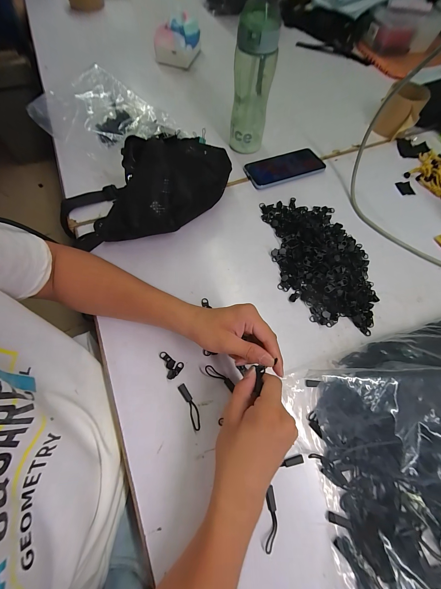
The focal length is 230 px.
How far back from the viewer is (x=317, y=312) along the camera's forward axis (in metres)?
0.366

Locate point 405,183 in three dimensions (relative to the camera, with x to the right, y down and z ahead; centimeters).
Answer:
(39.6, -23.8, 48.1)

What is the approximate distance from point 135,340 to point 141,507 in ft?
0.634

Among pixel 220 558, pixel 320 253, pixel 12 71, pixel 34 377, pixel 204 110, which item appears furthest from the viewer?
pixel 12 71

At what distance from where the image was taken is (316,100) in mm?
668

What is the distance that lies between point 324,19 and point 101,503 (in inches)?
47.13

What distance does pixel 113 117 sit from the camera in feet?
1.716

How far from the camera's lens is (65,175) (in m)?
0.459

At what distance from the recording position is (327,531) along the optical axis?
27.0cm

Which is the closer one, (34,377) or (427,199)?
(34,377)

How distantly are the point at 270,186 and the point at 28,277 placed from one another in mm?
419

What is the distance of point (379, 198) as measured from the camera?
1.509 ft

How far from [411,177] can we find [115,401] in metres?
0.694

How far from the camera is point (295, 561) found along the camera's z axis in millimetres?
261

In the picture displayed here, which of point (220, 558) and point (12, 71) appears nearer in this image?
point (220, 558)

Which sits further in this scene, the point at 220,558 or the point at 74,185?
the point at 74,185

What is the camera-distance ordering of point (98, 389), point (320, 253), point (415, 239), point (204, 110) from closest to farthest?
point (98, 389)
point (320, 253)
point (415, 239)
point (204, 110)

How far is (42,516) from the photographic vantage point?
9.18 inches

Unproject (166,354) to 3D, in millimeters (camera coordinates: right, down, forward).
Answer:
(-77, 85, 337)

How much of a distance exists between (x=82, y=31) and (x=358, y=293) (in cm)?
114.9

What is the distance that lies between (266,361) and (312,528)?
20.5 cm

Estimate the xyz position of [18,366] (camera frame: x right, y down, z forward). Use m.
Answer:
(-0.215, 0.077, 0.255)

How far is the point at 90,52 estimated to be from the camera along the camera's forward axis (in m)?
0.774
